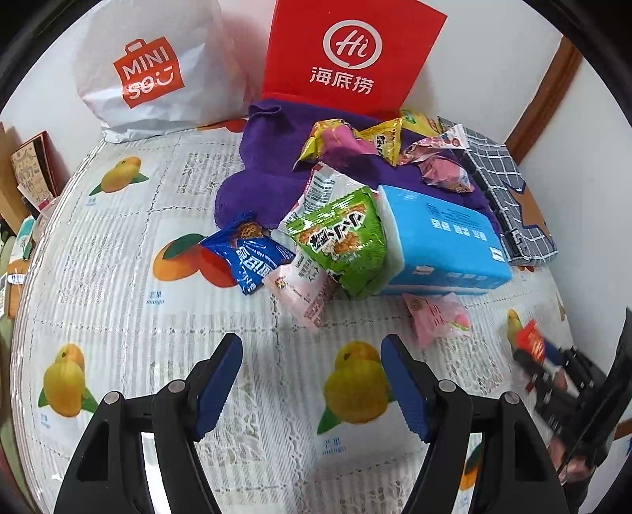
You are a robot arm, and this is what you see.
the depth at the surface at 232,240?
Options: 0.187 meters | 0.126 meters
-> 0.187 meters
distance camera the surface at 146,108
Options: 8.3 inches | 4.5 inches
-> 8.3 inches
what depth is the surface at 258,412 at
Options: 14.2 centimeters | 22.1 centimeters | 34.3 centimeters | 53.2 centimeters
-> 14.2 centimeters
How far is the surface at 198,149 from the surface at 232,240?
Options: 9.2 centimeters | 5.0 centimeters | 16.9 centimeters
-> 16.9 centimeters
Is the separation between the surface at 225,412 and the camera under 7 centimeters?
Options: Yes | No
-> No
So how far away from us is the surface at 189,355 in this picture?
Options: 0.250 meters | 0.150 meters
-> 0.150 meters
